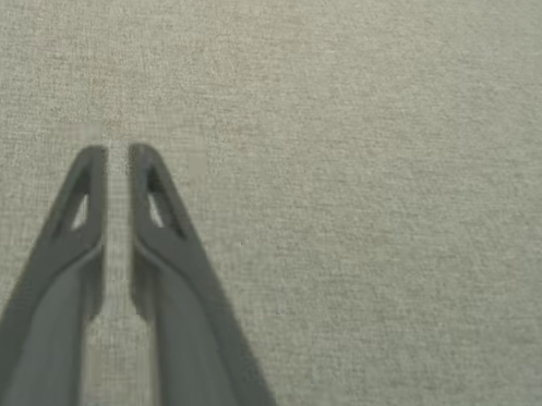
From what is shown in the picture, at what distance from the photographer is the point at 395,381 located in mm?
191

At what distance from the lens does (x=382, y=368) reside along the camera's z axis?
19.1 centimetres

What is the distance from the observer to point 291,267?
196mm

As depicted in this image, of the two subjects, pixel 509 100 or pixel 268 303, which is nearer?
pixel 268 303

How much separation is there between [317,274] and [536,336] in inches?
2.99

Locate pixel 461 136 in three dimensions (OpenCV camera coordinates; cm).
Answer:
(8.0, -3.0, 26.2)

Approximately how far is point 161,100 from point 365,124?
0.088m

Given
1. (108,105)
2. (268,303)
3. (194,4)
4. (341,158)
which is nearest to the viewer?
(268,303)

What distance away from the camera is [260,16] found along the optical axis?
279mm

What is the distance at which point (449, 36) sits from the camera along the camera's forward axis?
0.317 meters

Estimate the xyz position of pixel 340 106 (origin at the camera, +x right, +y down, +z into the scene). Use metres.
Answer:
(0.030, -0.043, 0.251)

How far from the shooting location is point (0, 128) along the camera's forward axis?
0.183m

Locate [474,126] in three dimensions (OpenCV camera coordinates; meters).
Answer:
(0.088, -0.036, 0.269)

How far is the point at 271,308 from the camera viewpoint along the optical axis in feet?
0.611

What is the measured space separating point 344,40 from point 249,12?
1.95 inches

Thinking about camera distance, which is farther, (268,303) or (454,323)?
(454,323)

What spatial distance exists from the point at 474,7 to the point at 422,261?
205mm

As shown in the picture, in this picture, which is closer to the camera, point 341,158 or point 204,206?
point 204,206

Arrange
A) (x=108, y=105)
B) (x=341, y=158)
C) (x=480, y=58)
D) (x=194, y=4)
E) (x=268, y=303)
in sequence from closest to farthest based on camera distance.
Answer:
(x=268, y=303), (x=108, y=105), (x=341, y=158), (x=194, y=4), (x=480, y=58)

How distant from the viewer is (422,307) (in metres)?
0.207

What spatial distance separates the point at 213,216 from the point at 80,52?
9.8 centimetres

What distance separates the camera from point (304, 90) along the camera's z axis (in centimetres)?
25.0

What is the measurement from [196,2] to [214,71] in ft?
0.186
